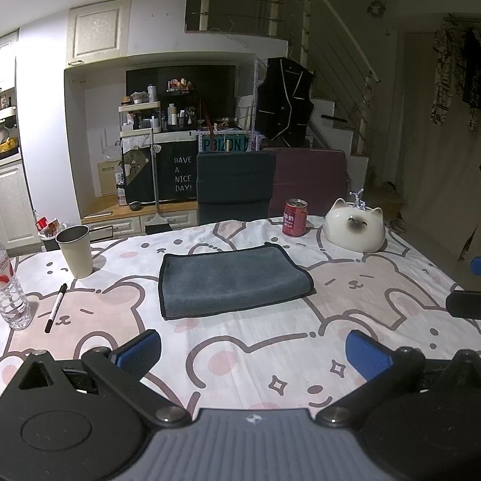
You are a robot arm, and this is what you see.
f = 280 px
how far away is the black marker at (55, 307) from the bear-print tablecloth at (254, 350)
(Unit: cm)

A string stretched from the bear-print tablecloth at (254, 350) to the black marker at (55, 307) would measure 40.5 centimeters.

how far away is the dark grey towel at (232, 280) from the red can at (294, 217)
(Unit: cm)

A string stretched from the red can at (294, 217) to the dark grey towel at (232, 280) would measure 27.4 centimeters.

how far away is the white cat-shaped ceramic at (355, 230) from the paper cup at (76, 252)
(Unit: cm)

A string stretched from the paper cup at (76, 252) to the white cat-shaped ceramic at (355, 230) would measure 66.7 centimeters.

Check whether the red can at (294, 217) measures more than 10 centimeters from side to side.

No

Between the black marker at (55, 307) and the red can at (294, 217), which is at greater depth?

Of the two, the black marker at (55, 307) and the red can at (294, 217), the farther is the red can.

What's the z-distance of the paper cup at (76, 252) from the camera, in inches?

The range from the camera to the paper cup at (76, 252) is 20.3 inches.

